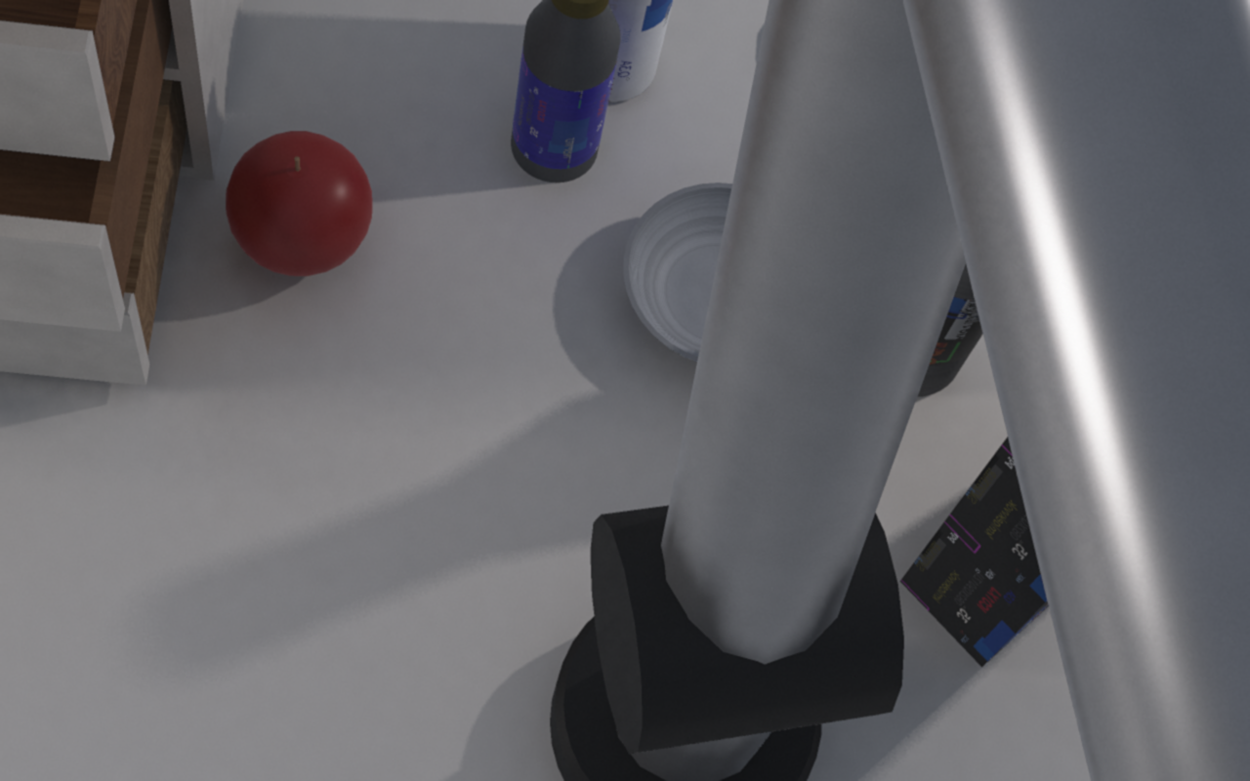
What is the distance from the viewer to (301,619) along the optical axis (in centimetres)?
98.1

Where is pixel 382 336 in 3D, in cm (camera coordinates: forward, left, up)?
(105.1, 12.9, 2.9)

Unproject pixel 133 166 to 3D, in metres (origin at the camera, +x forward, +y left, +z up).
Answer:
(0.919, 0.228, 0.104)

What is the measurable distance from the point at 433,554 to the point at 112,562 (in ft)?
0.519

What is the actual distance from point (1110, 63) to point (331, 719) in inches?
26.00

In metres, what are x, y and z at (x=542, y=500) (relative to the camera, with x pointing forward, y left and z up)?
(1.023, 0.043, -0.057)

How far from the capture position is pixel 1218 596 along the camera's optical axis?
1.171ft

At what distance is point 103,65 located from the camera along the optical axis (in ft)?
2.697

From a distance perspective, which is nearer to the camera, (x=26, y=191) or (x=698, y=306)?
(x=26, y=191)

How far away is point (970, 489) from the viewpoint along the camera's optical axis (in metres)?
0.910

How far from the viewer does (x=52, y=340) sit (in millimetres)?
967

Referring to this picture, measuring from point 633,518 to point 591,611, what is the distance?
207mm

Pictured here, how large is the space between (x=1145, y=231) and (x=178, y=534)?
2.301 feet

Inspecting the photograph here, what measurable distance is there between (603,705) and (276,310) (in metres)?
0.280

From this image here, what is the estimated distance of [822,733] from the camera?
3.243ft

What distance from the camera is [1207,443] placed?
1.195ft

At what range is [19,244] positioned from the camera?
0.846m

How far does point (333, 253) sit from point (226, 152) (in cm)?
11.1

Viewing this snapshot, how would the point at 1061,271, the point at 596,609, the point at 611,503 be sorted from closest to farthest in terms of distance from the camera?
the point at 1061,271 < the point at 596,609 < the point at 611,503

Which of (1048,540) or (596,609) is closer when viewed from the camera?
(1048,540)

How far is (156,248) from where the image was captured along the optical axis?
1013mm

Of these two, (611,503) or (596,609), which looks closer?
(596,609)

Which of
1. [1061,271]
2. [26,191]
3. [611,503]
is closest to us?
[1061,271]
